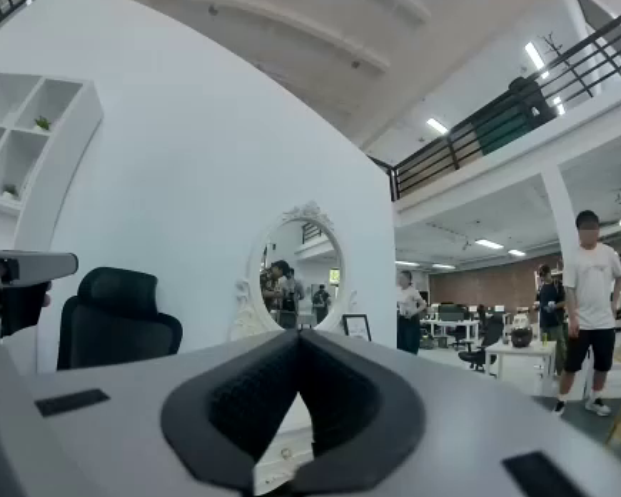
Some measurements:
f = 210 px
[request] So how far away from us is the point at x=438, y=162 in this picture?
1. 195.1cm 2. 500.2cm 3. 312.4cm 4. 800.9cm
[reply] 3
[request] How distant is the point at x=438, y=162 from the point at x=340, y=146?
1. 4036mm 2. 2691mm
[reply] 2
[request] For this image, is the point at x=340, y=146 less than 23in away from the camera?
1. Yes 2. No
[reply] 2
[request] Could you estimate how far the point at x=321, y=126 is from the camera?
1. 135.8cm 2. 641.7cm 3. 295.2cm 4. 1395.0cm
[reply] 1
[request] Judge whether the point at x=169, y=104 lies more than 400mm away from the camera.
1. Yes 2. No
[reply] 1
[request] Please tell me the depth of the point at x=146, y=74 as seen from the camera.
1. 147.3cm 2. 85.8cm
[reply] 2
